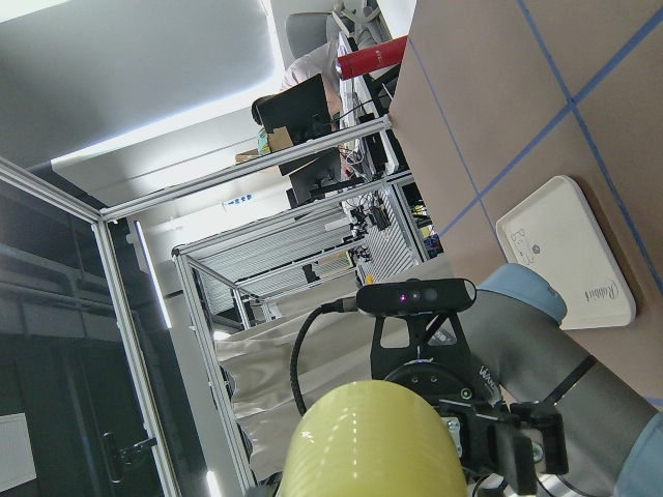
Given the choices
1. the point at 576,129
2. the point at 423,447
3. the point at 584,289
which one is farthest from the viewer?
the point at 584,289

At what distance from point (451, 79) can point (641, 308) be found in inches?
21.34

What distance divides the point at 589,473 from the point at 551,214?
43.4cm

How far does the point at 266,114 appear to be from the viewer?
7.125 feet

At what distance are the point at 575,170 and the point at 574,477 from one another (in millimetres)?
398

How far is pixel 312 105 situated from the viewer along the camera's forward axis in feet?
7.319

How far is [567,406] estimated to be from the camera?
0.404 meters

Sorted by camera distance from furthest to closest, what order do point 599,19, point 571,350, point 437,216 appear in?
point 437,216 → point 599,19 → point 571,350

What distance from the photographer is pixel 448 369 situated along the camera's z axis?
339mm

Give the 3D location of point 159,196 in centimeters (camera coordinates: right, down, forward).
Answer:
(-50.4, -14.8, 139.2)

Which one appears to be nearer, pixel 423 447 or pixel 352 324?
pixel 423 447

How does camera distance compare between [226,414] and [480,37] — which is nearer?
[480,37]

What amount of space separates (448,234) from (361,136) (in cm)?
40.8

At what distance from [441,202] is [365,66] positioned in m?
0.438

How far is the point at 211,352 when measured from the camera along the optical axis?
1.921 m

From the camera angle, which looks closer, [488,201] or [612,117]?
[612,117]

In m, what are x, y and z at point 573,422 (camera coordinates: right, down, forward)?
(0.201, 0.147, 0.399)

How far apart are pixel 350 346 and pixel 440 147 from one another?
102.3cm

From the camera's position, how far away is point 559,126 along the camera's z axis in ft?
2.117

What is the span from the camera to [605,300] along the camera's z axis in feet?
2.213

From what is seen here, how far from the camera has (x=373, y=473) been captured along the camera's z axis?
7.60 inches

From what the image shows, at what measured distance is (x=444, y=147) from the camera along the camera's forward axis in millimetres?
1087

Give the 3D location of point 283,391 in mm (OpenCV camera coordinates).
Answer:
(-193, 566, 1869)
